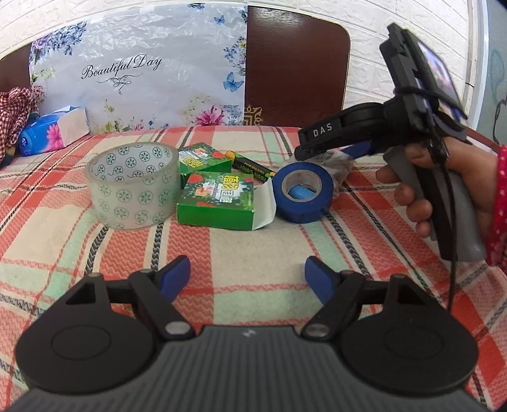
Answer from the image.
<question>Give the depth of the floral board @ 168,65 relative to the camera. Report lengths in centimetres.</question>
<answer>35.4</answer>
<question>I'd like the distance from the camera to the blue tape roll @ 310,210. Report lengths in centimetres.</question>
<answer>18.9</answer>
<question>Does the blue tape roll @ 310,210 fit in 3 cm of space side to side?</question>
<answer>no</answer>
<question>Can you measure the floral board @ 168,65 to the blue tape roll @ 310,210? Report lengths in centimetres.</question>
<answer>35.9</answer>
